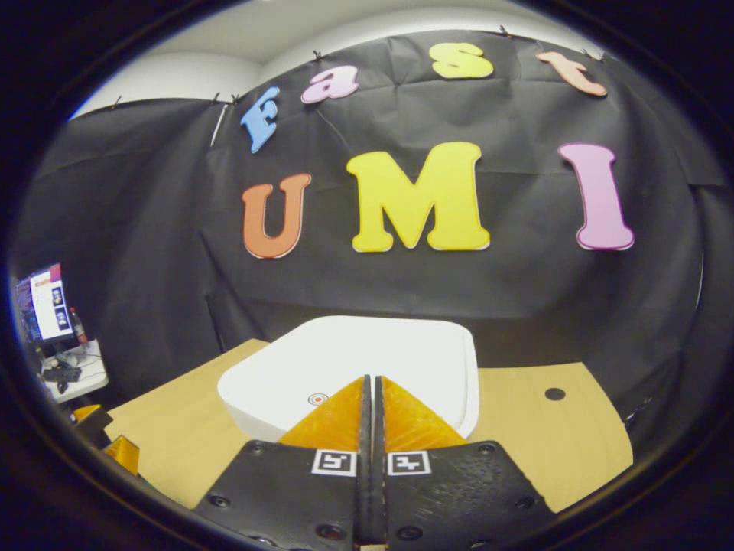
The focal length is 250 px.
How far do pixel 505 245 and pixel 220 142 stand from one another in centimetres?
129.6

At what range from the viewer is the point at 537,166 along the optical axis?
1.335ft

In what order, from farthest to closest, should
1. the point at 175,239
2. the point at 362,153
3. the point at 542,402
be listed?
the point at 175,239 → the point at 362,153 → the point at 542,402

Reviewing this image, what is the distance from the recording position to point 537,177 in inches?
16.26

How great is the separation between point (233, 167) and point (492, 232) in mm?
1017

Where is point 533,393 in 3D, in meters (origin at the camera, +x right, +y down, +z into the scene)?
(0.387, 0.311, 0.407)

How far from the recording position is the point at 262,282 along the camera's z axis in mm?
809

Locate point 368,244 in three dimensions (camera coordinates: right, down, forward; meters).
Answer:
(0.003, -0.091, 0.629)

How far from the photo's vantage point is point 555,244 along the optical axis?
418 millimetres

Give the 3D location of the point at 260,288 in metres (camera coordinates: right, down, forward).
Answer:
(-0.385, 0.052, 0.819)

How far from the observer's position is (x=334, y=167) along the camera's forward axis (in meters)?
0.640

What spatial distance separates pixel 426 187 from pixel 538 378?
61.9 centimetres

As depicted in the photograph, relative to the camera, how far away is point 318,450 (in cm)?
5.8

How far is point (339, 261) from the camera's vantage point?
0.671 meters

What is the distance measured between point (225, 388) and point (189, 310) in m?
0.996

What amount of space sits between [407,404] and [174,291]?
1.114 metres

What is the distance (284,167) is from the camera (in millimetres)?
722

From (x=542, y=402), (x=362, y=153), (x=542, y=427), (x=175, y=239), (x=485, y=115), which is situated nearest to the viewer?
(x=542, y=427)

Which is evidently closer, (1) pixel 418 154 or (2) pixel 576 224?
(2) pixel 576 224

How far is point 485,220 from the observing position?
0.494 metres

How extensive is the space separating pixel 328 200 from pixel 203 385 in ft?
2.361

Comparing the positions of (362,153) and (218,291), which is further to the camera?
(218,291)

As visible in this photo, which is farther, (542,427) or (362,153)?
(362,153)
